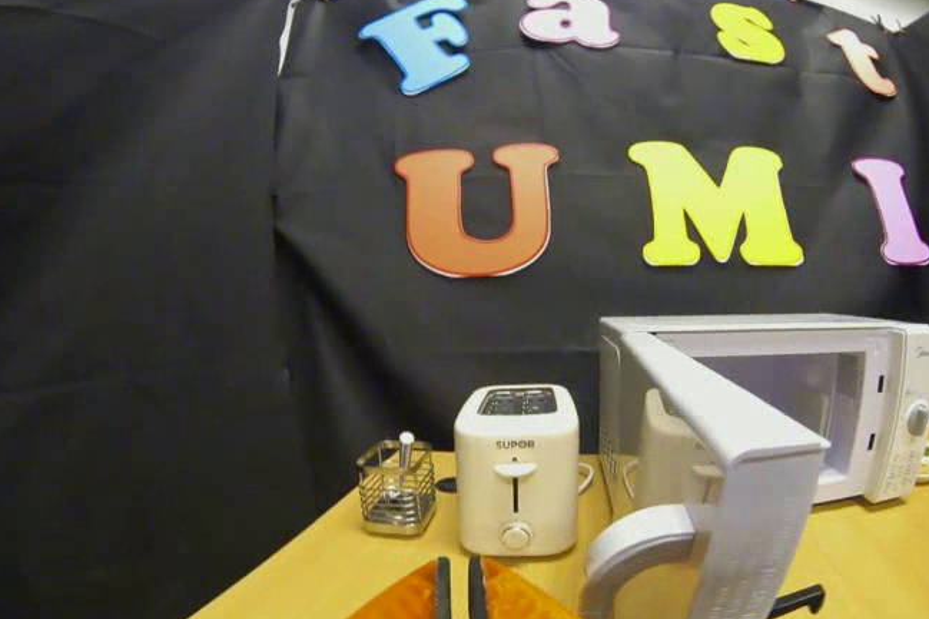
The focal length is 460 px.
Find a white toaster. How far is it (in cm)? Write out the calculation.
Pixel: (516, 420)
Endpoints: (457, 469), (577, 469)
Apparent size = 577 - 457 = 120 px
Actual size: about 11.5 cm
Distance = focal length * actual size / apparent size = 460 * 11.5 / 120 = 44.1 cm
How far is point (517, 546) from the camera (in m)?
0.42
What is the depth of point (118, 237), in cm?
52.6
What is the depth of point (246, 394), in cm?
75.5
